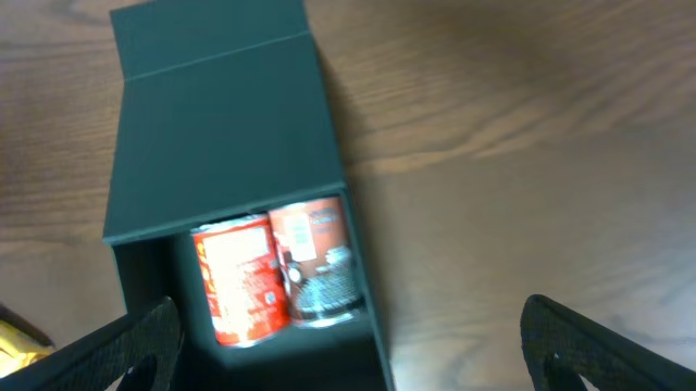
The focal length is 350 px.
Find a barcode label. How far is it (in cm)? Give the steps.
Pixel: (298, 229)
Opposite edges: (295, 214), (304, 260)
Apparent size = sqrt((304 - 295)^2 + (260 - 214)^2) = 47 px
True size ≈ 3.8 cm
Depth = focal length * true size / apparent size = 350 * 3.8 / 47 = 28.3 cm
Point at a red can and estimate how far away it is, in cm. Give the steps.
Pixel: (237, 259)
Opposite edges: (229, 222), (256, 343)
Apparent size = sqrt((256 - 229)^2 + (343 - 222)^2) = 124 px
True size ≈ 10.1 cm
Depth = focal length * true size / apparent size = 350 * 10.1 / 124 = 28.5 cm
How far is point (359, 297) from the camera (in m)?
0.291
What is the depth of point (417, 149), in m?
0.354
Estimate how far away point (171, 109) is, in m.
0.332
